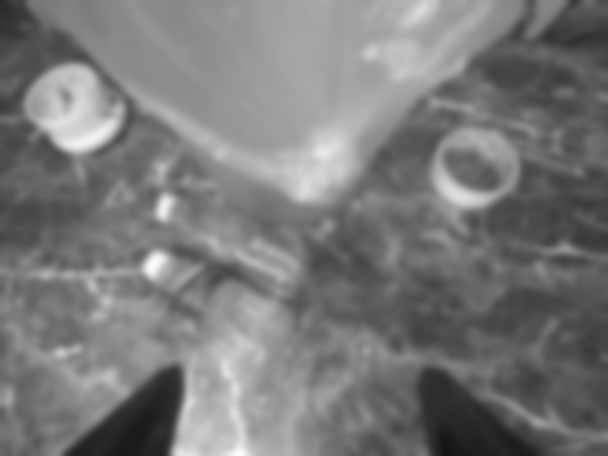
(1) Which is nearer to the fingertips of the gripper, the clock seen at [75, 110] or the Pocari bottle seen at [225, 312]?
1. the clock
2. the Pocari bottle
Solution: 2. the Pocari bottle
